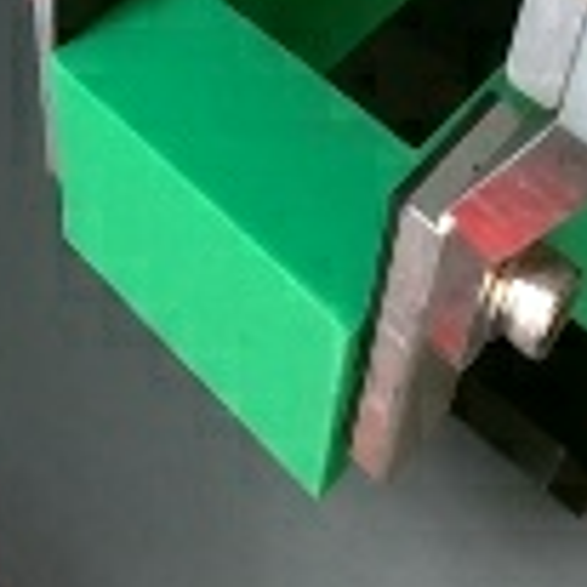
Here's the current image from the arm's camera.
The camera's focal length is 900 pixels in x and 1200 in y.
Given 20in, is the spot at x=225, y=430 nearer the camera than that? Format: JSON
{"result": true}
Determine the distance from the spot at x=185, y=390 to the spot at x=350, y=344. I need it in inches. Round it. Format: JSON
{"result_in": 5}
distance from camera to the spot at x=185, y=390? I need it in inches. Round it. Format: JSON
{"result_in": 10}
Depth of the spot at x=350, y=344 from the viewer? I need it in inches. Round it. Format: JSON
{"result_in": 5}
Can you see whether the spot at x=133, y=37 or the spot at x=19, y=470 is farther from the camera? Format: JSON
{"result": "spot at x=19, y=470"}
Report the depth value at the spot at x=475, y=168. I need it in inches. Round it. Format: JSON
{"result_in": 5}
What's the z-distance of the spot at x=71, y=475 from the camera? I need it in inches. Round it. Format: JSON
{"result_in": 11}
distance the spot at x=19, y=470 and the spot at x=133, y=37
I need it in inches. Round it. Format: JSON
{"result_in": 6}
